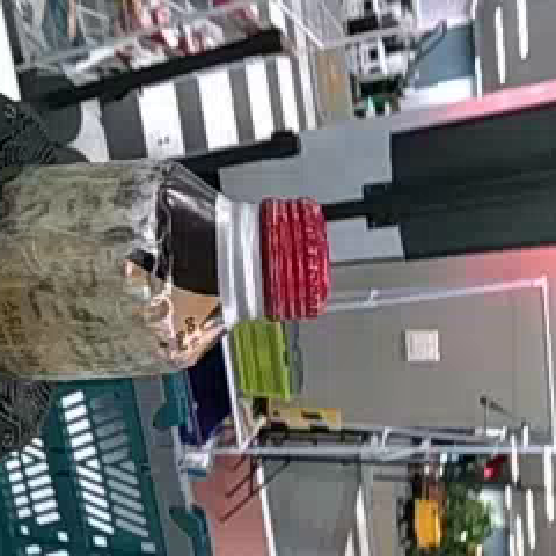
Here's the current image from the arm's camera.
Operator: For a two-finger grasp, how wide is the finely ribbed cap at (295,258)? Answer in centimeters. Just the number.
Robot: 2.1
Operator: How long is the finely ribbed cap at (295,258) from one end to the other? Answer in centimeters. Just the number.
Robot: 3.7
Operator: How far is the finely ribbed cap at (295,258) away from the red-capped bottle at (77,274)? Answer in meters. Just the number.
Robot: 0.062
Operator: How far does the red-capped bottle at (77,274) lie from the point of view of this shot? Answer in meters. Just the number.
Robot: 0.133
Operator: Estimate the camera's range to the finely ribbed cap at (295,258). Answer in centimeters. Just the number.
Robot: 15.0
